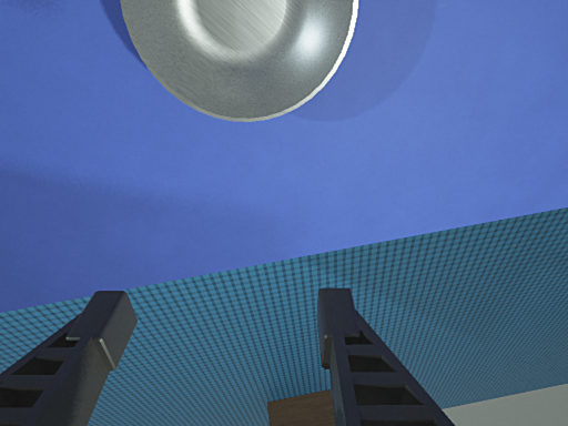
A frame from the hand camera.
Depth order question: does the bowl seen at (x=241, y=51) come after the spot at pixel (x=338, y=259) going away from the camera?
no
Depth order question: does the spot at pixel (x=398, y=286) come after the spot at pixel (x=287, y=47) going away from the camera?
yes
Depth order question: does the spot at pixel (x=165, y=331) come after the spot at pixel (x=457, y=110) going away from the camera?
yes
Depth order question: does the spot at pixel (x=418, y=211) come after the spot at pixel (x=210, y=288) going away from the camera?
no
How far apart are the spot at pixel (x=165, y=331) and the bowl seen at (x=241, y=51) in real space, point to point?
80.9 in
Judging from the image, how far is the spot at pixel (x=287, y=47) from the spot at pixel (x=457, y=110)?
7.3 in
